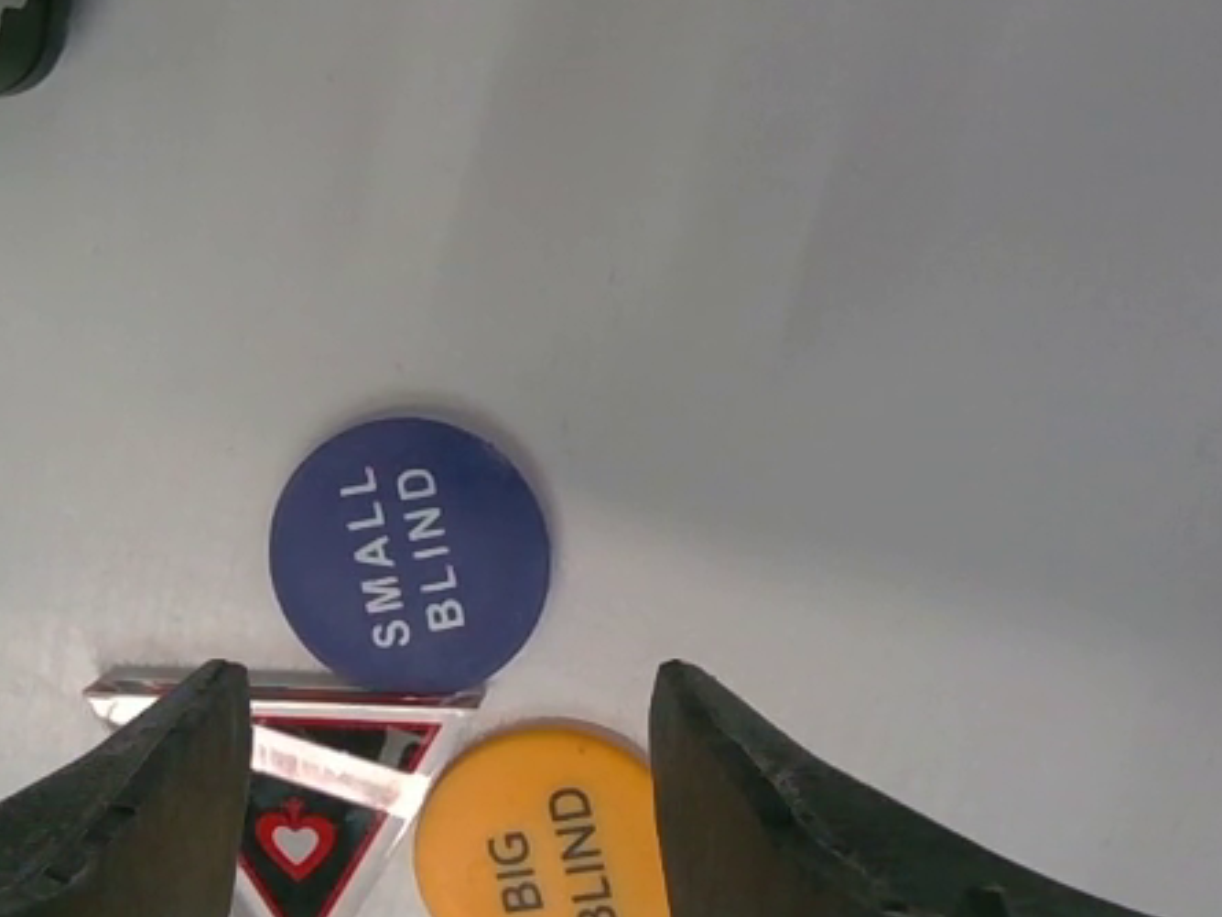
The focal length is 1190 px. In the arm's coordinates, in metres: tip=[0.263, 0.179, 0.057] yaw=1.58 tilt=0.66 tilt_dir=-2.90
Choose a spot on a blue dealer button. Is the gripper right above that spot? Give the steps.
Blue dealer button: at (407, 542)
Spot straight below the gripper: (505, 580)
Gap right in the image ≈ -0.017 m
Gap up in the image ≈ 0.006 m
Image right, in the arm's axes = (cos(yaw), sin(yaw)) = (cos(1.58), sin(1.58)) = (-0.009, 1.000)
Image up, in the arm's axes = (-sin(yaw), cos(yaw)) = (-1.000, -0.009)
Move = gap right × image right + gap up × image up = -0.017 × (-0.009, 1.000) + 0.006 × (-1.000, -0.009) = (-0.006, -0.017) m
Target = tip + move = (0.263, 0.179) + (-0.006, -0.017) = (0.257, 0.162) m
Distance to move = √((-0.006)² + (-0.017)²) = 0.018 m
Lined up (within 0.02 m)? 0.018 < 0.02, so yes
